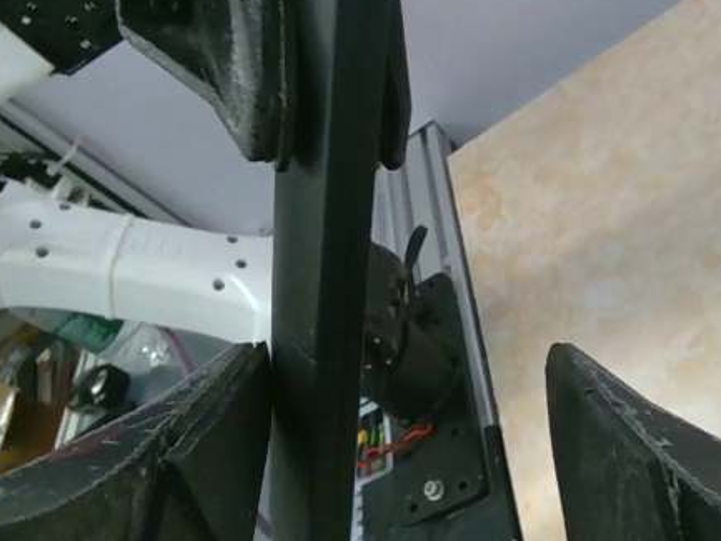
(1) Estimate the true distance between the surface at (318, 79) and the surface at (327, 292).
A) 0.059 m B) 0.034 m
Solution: B)
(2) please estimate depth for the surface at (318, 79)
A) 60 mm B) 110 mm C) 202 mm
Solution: B)
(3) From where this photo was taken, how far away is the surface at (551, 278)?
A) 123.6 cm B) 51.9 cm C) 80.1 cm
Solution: B)
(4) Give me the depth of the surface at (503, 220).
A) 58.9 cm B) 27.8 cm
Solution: A)
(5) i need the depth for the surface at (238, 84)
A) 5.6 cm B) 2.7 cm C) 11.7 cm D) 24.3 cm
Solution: C)
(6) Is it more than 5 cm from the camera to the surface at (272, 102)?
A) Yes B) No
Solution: A)
